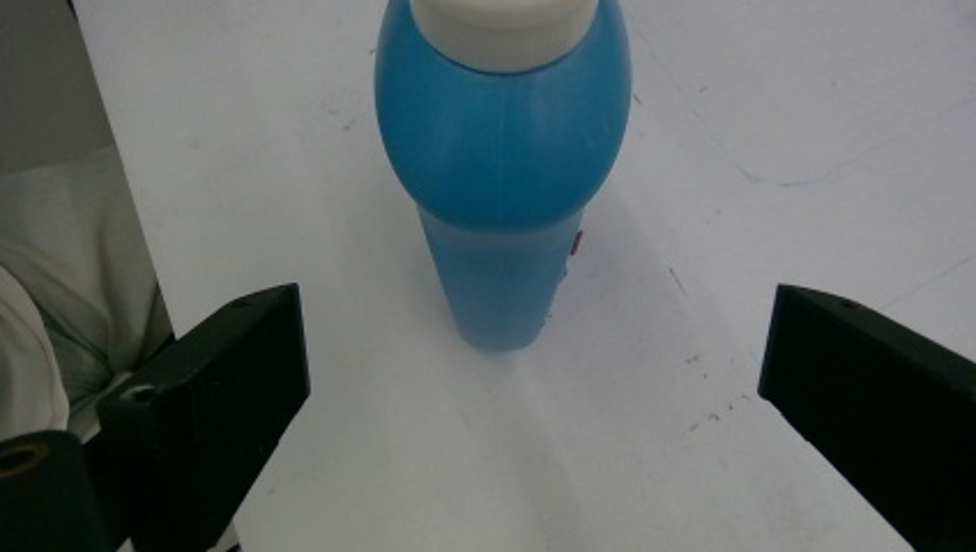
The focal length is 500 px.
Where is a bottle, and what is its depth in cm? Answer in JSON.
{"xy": [502, 173], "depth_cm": 9.1}
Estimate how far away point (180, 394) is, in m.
0.063
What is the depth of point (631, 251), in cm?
25.7
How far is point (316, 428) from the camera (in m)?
0.236
